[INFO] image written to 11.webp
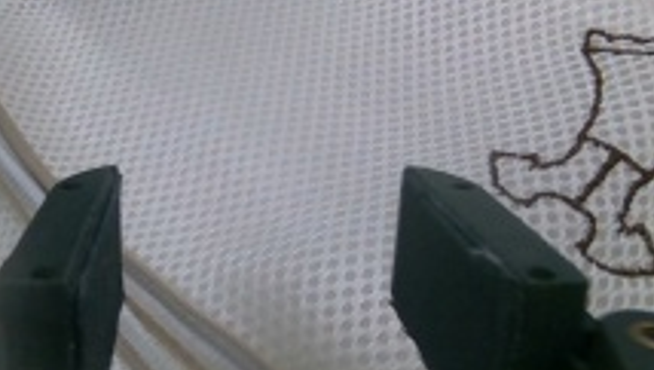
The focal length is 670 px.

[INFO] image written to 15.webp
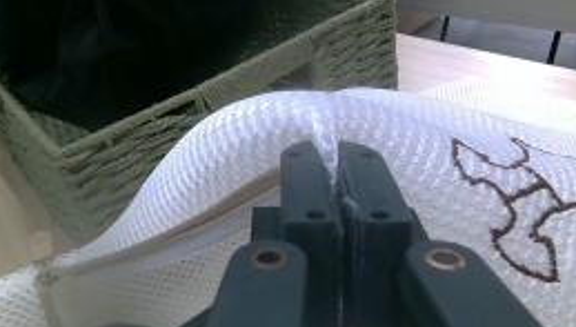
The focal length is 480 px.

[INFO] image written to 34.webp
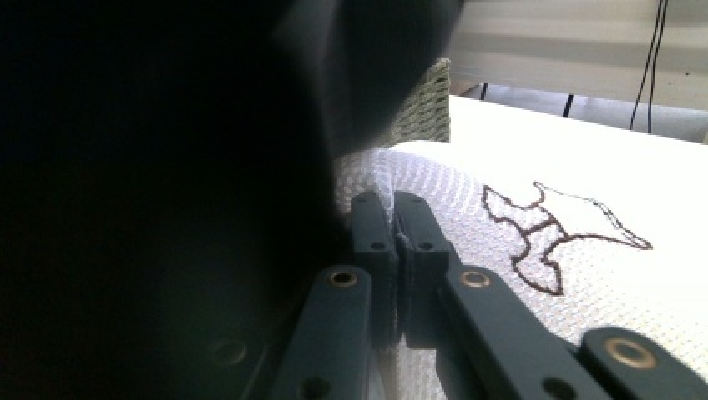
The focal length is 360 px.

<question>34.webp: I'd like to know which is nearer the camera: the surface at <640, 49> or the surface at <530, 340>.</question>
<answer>the surface at <530, 340></answer>
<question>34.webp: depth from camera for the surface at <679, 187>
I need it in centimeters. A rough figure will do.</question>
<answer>31 centimetres</answer>
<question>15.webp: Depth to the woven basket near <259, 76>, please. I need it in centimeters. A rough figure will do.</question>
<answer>29 centimetres</answer>
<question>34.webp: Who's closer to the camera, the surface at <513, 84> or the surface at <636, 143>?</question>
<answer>the surface at <636, 143></answer>
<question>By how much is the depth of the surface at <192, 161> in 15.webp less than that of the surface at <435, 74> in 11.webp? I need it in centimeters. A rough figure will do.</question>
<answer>4 centimetres</answer>
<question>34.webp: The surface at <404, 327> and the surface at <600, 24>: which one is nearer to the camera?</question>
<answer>the surface at <404, 327></answer>
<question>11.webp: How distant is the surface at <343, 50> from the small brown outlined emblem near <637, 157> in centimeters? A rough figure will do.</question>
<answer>8 centimetres</answer>
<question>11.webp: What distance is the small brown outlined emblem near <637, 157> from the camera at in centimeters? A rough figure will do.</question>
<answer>19 centimetres</answer>
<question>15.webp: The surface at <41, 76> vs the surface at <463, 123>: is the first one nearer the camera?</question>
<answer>no</answer>
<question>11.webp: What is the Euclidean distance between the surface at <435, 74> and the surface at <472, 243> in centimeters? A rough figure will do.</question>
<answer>12 centimetres</answer>
